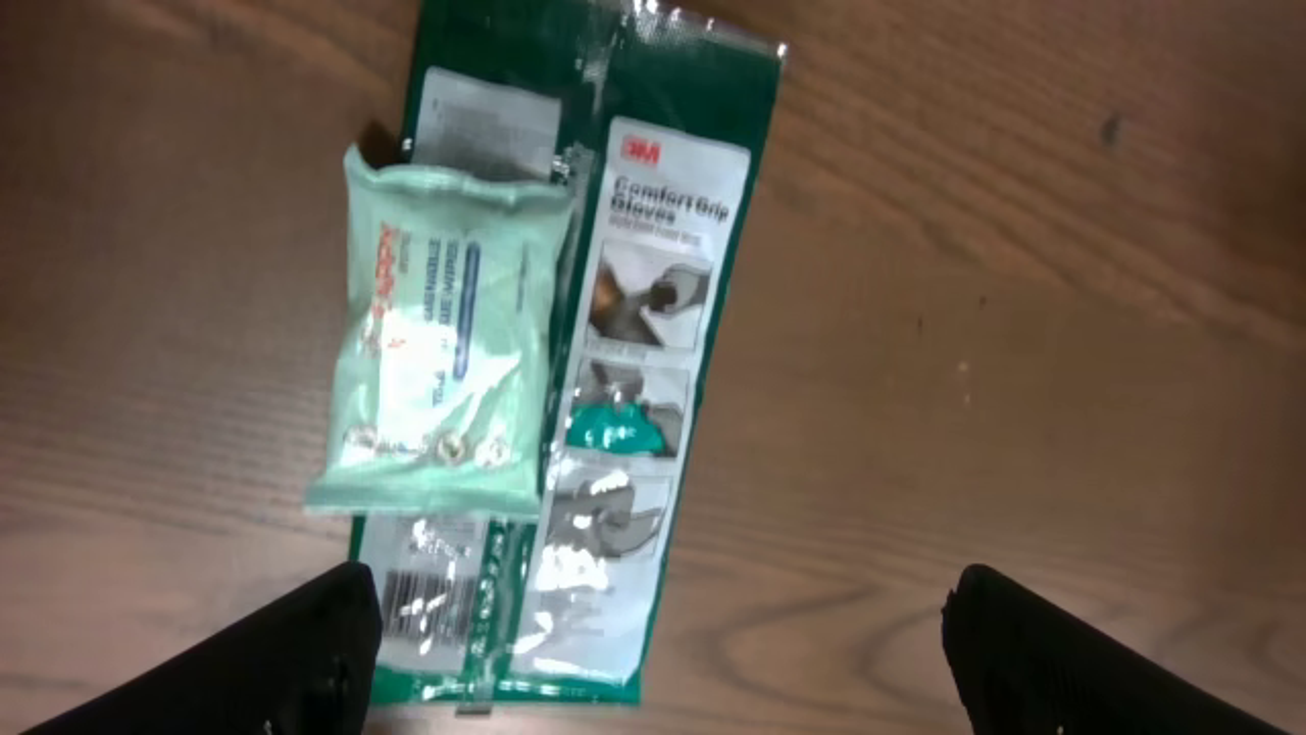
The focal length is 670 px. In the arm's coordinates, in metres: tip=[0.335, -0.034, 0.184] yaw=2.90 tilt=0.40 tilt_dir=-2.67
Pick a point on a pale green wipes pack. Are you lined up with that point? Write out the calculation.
Pale green wipes pack: pixel (456, 235)
Spot straight below the gripper: (526, 376)
Error right in the image: about -0.023 m
Error up in the image: about 0.050 m
Image right, in the arm's axes = (cos(yaw), sin(yaw)) = (cos(2.90), sin(2.90)) = (-0.971, 0.239)
Image up, in the arm's axes = (-sin(yaw), cos(yaw)) = (-0.239, -0.971)
Move = error right * image right + error up * image up = -0.023 * (-0.971, 0.239) + 0.050 * (-0.239, -0.971) = (0.010, -0.054) m
New position = tip + move = (0.335, -0.034) + (0.010, -0.054) = (0.345, -0.088) m
Distance to move = sqrt(0.010^2 + (-0.054)^2) = 0.055 m
Lined up (within 0.02 m)? 0.055 >= 0.02, so no
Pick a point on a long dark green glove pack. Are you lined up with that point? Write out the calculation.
Long dark green glove pack: pixel (605, 99)
Spot straight below the gripper: (526, 376)
Error right in the image: about 0.034 m
Error up in the image: about 0.102 m
Image right, in the arm's axes = (cos(yaw), sin(yaw)) = (cos(2.90), sin(2.90)) = (-0.971, 0.239)
Image up, in the arm's axes = (-sin(yaw), cos(yaw)) = (-0.239, -0.971)
Move = error right * image right + error up * image up = 0.034 * (-0.971, 0.239) + 0.102 * (-0.239, -0.971) = (-0.057, -0.091) m
New position = tip + move = (0.335, -0.034) + (-0.057, -0.091) = (0.278, -0.125) m
Distance to move = sqrt((-0.057)^2 + (-0.091)^2) = 0.107 m
Lined up (within 0.02 m)? 0.107 >= 0.02, so no
